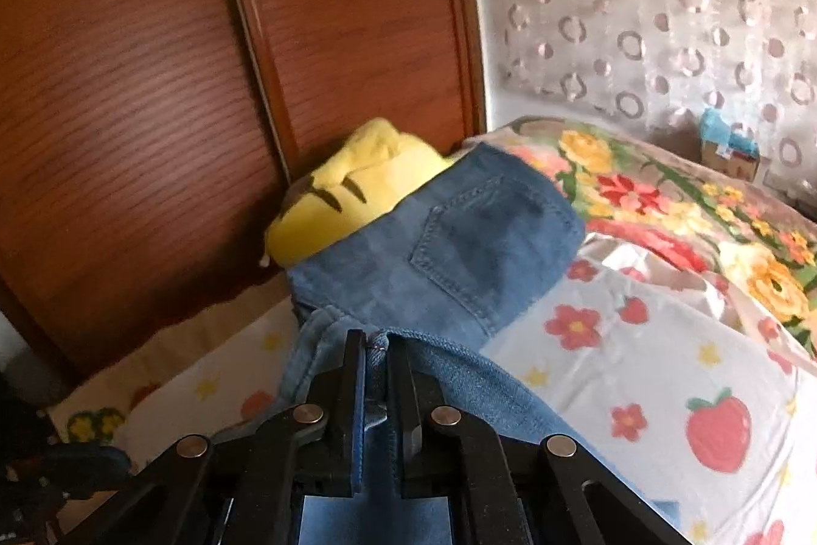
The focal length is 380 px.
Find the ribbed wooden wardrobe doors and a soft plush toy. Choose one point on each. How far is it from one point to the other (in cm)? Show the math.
Ribbed wooden wardrobe doors: at (139, 83), depth ≈ 57.4 cm
Soft plush toy: at (346, 193), depth ≈ 66.3 cm
Gap in the image plane ≈ 45.7 cm
Depth gap = 66.3 − 57.4 = 8.9 cm
Total distance = √(gap in the image plane² + depth gap²) = √(45.7² + 8.9²) = 46.6 cm
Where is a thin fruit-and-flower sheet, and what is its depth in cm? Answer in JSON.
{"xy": [656, 388], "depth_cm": 22.5}
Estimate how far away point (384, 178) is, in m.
0.688
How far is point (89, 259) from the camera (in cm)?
61.8
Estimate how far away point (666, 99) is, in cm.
129.4
